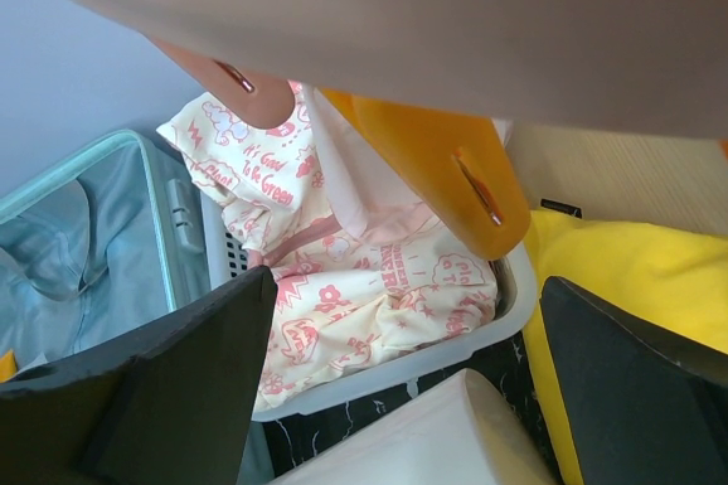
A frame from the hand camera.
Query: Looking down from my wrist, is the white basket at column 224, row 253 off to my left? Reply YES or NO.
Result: YES.
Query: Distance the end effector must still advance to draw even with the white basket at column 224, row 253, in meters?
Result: 0.192
